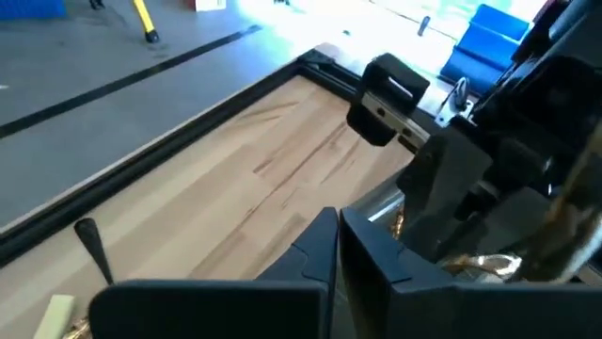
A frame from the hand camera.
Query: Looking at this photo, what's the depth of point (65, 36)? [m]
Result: 1.77
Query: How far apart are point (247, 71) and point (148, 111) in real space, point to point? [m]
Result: 0.68
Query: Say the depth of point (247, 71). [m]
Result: 1.92
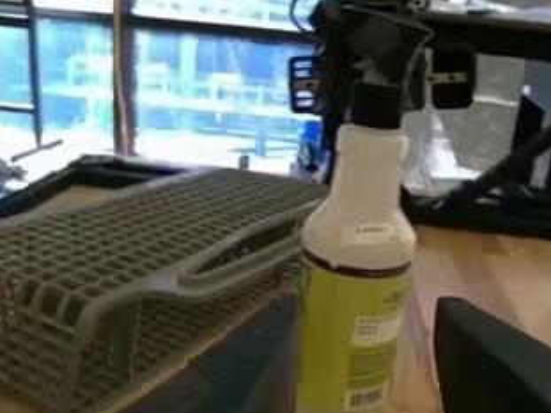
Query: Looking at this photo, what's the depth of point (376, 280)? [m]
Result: 0.32
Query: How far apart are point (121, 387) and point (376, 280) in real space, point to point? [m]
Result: 0.19
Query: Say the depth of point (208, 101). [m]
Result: 3.47
